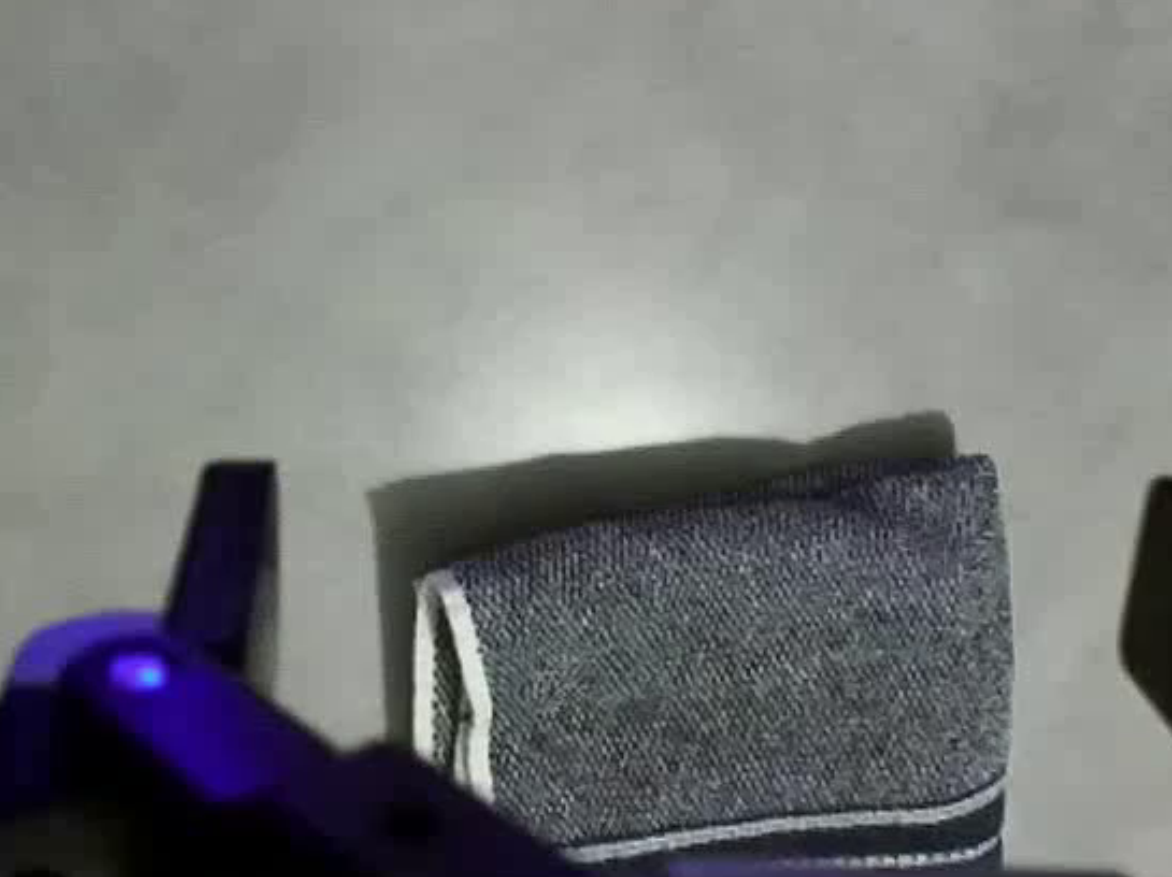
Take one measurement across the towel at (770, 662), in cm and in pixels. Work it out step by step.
Physical size ≈ 20.8 cm
Edge pixels: (416, 662), (1009, 662)
Apparent size = 1009 - 416 = 593 px
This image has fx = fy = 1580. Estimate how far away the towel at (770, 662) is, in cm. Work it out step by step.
Distance from the camera = focal length × physical size / apparent size = 1580 × 20.8 / 593 = 55.4 cm
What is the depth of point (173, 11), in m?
0.494
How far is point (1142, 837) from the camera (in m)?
0.641
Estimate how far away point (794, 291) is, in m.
0.553
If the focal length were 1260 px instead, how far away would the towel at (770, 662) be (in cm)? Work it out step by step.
Distance from the camera = focal length × physical size / apparent size = 1260 × 20.8 / 593 = 44.2 cm
